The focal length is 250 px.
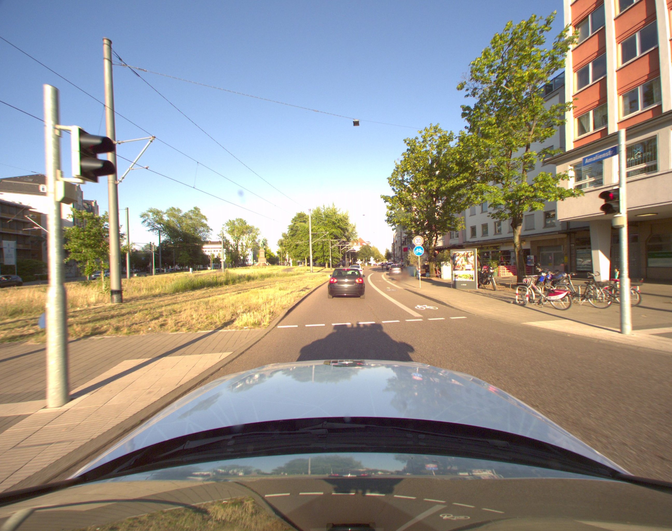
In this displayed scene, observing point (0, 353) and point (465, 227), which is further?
point (465, 227)

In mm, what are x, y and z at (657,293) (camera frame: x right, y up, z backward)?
(14599, -1321, -11603)

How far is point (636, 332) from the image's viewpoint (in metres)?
5.60

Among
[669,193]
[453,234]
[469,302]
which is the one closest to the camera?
[469,302]

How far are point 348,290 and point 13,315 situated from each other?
11614 mm

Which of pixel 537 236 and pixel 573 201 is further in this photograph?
pixel 537 236

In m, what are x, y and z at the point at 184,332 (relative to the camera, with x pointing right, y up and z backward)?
(-3.65, -1.57, -5.89)

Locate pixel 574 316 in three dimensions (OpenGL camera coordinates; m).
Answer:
(6.83, -1.51, -7.35)

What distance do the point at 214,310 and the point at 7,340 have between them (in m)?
4.42

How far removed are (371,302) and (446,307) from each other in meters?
2.97

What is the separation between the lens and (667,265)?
1642cm

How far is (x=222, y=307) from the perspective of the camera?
8977 mm

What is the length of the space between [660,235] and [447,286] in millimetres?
16042

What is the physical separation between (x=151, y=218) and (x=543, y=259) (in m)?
88.3

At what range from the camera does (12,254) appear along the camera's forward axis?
143 feet

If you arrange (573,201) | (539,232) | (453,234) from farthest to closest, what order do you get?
1. (453,234)
2. (539,232)
3. (573,201)

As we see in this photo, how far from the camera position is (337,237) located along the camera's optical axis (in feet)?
212

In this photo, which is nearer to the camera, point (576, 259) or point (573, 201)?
point (573, 201)

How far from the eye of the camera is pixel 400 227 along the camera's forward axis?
26.1 metres

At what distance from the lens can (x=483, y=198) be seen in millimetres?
13242

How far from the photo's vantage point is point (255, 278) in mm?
24571

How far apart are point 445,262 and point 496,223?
14.8 m

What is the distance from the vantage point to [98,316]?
8221mm
